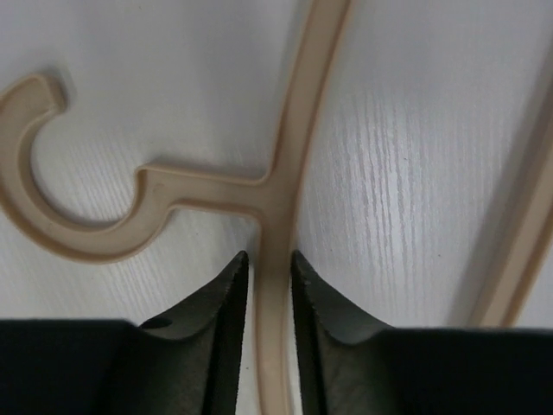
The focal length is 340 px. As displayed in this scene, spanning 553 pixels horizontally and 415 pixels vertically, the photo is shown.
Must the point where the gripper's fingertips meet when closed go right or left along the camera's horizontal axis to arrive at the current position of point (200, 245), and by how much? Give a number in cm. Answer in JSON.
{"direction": "left", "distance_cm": 3.0}

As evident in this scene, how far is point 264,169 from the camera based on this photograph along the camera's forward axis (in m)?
0.140

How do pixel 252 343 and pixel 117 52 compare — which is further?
pixel 252 343

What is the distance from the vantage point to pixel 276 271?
153 millimetres

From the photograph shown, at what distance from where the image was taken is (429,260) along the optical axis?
0.496ft

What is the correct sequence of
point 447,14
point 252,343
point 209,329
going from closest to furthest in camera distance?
point 209,329
point 447,14
point 252,343

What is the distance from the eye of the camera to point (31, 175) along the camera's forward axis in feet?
0.474

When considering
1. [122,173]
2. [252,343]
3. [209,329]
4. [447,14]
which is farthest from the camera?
[252,343]

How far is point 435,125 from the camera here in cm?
13.3

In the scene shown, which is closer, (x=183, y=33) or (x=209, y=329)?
(x=209, y=329)

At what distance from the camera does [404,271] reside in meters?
0.153

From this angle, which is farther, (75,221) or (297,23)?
(75,221)

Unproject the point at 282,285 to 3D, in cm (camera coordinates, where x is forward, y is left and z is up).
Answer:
(15.5, -0.3, -3.4)

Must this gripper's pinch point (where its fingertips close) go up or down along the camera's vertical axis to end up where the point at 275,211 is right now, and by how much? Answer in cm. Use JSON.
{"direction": "up", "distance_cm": 2.0}

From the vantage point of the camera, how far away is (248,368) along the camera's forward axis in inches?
6.79

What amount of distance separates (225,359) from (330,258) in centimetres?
8.0

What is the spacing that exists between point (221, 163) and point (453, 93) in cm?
9.5

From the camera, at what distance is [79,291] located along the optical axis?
16.2cm

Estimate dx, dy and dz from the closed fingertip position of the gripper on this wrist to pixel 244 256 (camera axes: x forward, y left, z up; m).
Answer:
(-0.012, 0.009, 0.002)

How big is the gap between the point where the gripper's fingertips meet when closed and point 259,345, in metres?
0.049

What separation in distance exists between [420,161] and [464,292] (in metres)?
0.067

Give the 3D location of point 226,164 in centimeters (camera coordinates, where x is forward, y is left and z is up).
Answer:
(14.0, 2.0, 1.9)

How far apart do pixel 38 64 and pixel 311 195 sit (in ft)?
0.391

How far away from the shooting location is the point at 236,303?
0.103 metres

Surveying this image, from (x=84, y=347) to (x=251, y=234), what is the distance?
0.118 m

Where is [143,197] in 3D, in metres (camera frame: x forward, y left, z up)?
(0.146, 0.058, 0.006)

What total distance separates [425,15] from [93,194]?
0.491 feet
